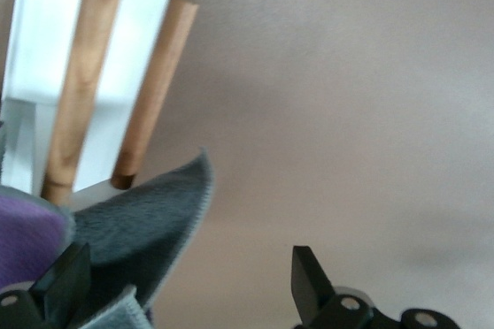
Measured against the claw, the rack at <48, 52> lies left.
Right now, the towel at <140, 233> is 57 mm from the gripper tips.
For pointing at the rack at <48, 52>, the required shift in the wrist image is up.
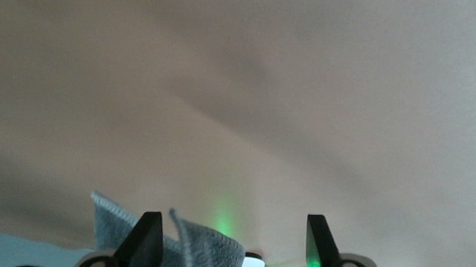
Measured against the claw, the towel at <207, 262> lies left.
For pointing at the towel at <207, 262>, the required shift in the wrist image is down.
